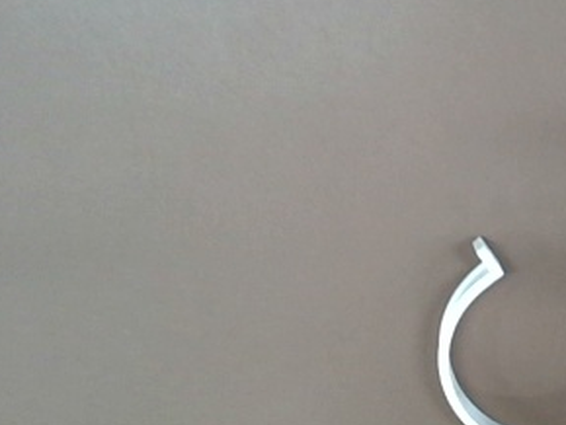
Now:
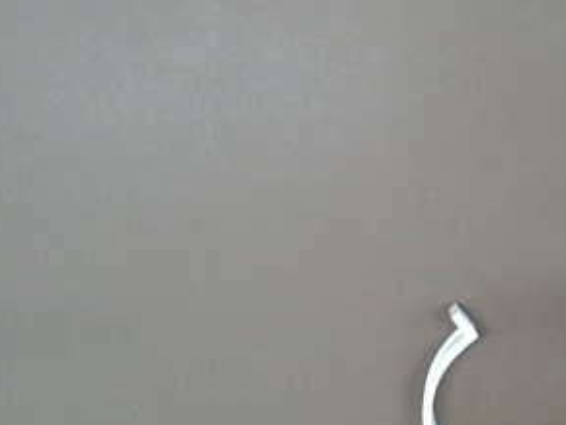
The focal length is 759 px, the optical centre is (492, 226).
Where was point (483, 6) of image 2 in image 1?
out of view
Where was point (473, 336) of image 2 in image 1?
[497, 273]
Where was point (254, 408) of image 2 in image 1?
[256, 339]
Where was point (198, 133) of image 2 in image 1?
[202, 32]
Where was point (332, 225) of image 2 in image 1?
[350, 144]
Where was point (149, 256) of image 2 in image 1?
[144, 168]
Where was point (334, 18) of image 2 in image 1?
out of view
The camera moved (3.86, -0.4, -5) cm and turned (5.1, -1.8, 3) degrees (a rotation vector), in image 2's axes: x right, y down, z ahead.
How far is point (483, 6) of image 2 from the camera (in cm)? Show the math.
Match in image 1: out of view, so can't triangulate
Depth ≈ 56.5 cm
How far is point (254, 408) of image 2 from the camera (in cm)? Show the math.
Match in image 1: (256, 339)
Lens distortion: small
With the camera's turn undone = (256, 339) rotated by (-5.1, 1.8, -3) degrees = (286, 420)
Parallax in x = 286 - 254 = 32 px
Pixels from centre = 286 - 492 = -206 px
Depth = (focal length * move right - pixels from centre * move ahead) / parallax = (759 * 3.86 - (-206) * (-5)) / 32 = (2929.74 - 1030) / 32 = 1899.74 / 32 = 59.4 cm
